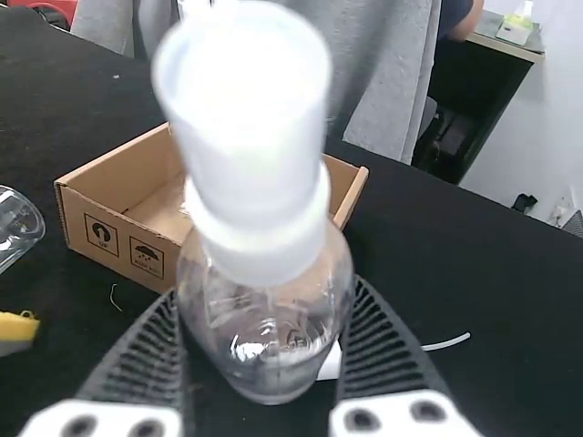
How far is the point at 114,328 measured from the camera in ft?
0.758

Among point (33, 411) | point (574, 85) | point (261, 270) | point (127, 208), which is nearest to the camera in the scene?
point (261, 270)

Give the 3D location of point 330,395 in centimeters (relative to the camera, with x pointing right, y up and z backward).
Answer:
(2.4, -9.8, -22.4)

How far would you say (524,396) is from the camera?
249 mm

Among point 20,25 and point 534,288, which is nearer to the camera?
point 534,288

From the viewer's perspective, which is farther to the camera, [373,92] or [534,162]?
[534,162]

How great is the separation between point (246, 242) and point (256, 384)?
0.166 ft

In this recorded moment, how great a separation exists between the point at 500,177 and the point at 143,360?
1.682m

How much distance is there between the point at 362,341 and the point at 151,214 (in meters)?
0.232

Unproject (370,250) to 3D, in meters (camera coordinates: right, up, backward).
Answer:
(0.064, -0.029, -0.317)

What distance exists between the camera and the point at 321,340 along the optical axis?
0.329 ft

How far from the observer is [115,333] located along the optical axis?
228 millimetres

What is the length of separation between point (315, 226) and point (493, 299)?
0.277m

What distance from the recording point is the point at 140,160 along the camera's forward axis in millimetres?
294

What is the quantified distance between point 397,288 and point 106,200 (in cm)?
20.8

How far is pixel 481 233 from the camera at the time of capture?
363 mm

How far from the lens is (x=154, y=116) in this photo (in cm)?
40.5

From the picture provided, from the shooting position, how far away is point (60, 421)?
0.261 ft

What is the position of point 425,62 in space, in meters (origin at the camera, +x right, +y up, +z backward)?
(0.193, 0.210, -0.577)

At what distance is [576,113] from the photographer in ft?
4.117

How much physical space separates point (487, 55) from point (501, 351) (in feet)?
4.186

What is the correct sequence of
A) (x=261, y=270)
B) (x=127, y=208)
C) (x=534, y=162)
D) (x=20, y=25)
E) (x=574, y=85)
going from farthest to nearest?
(x=534, y=162), (x=574, y=85), (x=20, y=25), (x=127, y=208), (x=261, y=270)
